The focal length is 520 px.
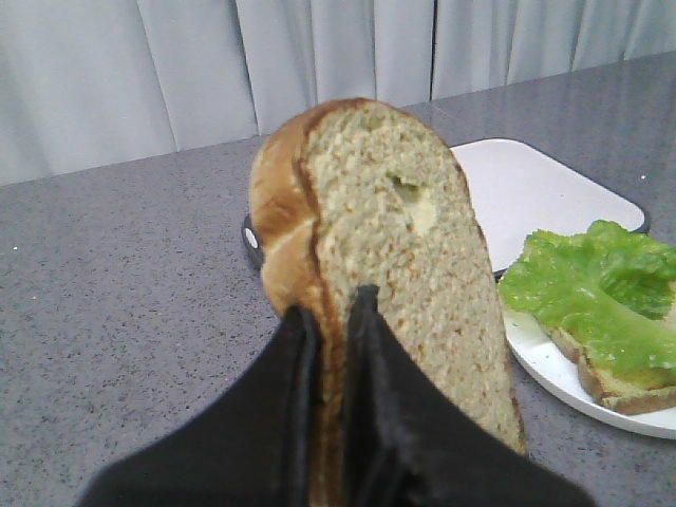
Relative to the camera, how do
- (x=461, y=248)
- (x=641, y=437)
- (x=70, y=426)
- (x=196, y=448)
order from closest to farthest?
(x=196, y=448) → (x=461, y=248) → (x=641, y=437) → (x=70, y=426)

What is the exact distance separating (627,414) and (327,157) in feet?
0.880

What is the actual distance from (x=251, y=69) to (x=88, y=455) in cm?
51.4

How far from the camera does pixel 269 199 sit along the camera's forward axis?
125 millimetres

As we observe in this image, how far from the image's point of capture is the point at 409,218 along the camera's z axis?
14.9 centimetres

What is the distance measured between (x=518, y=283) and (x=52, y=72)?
1.905 feet

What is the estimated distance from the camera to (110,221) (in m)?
0.561

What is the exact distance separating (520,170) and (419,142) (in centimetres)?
45.0

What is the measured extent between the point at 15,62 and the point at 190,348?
0.447 metres

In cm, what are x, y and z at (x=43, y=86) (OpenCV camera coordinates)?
(-35.6, -17.3, 63.0)

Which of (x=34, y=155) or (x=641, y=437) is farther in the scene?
(x=34, y=155)

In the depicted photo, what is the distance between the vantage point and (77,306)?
1.440ft

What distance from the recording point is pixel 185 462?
0.060 meters

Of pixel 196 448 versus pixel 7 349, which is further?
pixel 7 349

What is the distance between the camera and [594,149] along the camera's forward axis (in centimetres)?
62.0

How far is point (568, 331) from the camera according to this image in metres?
0.335

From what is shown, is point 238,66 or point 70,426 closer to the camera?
point 70,426

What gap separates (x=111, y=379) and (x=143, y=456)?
344 mm

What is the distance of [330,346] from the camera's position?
0.377ft

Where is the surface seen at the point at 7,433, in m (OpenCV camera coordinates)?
(-0.212, 0.130, 0.333)

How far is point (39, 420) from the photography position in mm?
340

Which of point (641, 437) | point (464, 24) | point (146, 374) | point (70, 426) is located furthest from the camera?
point (464, 24)

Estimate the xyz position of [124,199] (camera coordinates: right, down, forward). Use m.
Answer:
(-0.249, -0.036, 0.603)
